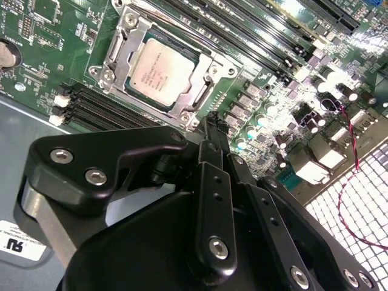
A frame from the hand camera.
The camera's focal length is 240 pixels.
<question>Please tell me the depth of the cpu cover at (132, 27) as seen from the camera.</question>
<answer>168 millimetres.</answer>
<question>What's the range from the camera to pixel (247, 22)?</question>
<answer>166 millimetres.</answer>
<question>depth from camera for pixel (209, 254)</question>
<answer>61 millimetres.</answer>
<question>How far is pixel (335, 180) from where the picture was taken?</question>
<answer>195 millimetres.</answer>
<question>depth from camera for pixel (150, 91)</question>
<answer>191 millimetres.</answer>
